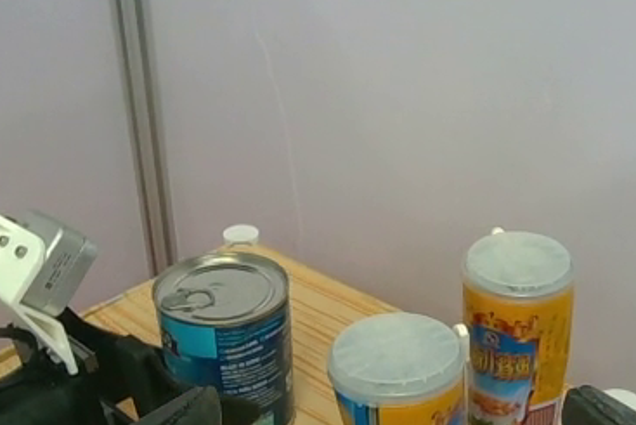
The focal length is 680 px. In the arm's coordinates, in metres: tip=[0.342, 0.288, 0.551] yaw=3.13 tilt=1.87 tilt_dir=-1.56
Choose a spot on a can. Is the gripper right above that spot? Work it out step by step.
Can: pixel (395, 363)
Going straight down, the gripper lands: below the picture
Offset right in the picture ≈ 0.006 m
Offset up in the picture ≈ 0.137 m
Picture right, in the arm's axes = (cos(yaw), sin(yaw)) = (cos(3.13), sin(3.13)) = (-1.000, 0.012)
Picture up, in the arm's axes = (-sin(yaw), cos(yaw)) = (-0.012, -1.000)
Move = offset right × picture right + offset up × picture up = 0.006 × (-1.000, 0.012) + 0.137 × (-0.012, -1.000) = (-0.008, -0.137) m
Goal = tip + move = (0.342, 0.288) + (-0.008, -0.137) = (0.334, 0.151) m
Distance to move = √((-0.008)² + (-0.137)²) = 0.137 m
Lined up (within 0.02 m)? 0.137 ≥ 0.02, so no
